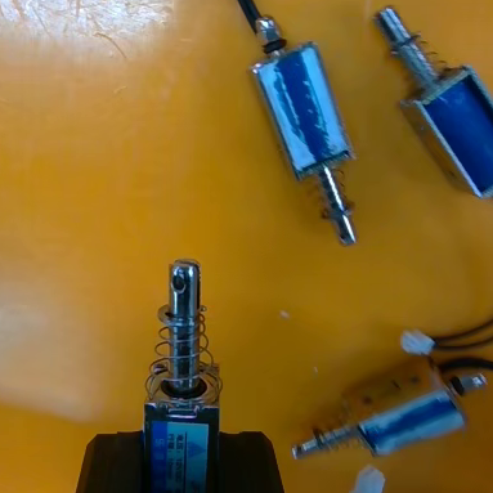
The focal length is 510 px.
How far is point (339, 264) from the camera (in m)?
0.147
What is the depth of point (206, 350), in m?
0.156
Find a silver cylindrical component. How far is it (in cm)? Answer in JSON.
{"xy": [407, 46], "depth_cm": 12.2}
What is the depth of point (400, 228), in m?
0.143
